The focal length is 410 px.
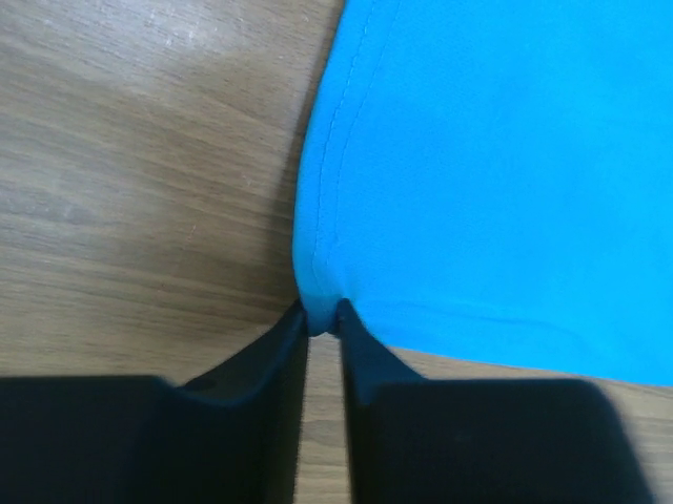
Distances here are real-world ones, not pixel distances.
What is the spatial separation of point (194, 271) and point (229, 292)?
1.4 cm

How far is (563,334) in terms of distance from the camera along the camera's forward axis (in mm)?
194

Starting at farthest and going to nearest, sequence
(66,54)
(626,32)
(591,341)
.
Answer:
(591,341), (626,32), (66,54)

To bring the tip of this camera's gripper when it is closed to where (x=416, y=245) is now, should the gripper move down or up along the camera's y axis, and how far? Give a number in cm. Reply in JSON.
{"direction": "up", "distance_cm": 2.3}

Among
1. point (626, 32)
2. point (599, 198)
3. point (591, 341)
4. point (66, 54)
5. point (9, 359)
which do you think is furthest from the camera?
point (591, 341)

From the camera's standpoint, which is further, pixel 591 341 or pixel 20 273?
pixel 591 341

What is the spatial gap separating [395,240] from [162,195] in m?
0.080

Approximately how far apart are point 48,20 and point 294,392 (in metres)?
0.112

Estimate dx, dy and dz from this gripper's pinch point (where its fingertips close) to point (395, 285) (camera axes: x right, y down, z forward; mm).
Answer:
(28, -8, 6)

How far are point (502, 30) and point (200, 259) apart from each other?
0.125 m

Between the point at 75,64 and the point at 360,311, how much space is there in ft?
0.376

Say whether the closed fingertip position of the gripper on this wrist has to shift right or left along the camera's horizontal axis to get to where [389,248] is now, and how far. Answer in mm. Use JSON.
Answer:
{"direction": "right", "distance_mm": 25}

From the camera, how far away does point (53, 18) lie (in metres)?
0.102

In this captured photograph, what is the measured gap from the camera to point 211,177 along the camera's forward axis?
0.127 metres

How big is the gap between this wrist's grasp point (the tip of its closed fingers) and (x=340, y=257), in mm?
20

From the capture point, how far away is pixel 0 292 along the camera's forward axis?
121 mm

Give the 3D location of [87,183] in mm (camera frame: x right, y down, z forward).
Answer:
(-72, -21, 117)

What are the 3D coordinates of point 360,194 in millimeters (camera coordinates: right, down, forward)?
(7, -21, 140)

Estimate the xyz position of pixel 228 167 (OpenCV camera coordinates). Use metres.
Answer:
(-0.034, -0.028, 0.128)

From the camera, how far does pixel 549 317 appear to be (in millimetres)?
188

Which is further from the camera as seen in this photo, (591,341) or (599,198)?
(591,341)

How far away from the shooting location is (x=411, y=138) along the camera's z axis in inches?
5.48

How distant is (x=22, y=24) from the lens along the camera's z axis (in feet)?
0.331

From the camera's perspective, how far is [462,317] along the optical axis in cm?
17.0

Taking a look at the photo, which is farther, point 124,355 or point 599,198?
point 599,198

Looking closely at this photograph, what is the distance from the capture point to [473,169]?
0.494 ft
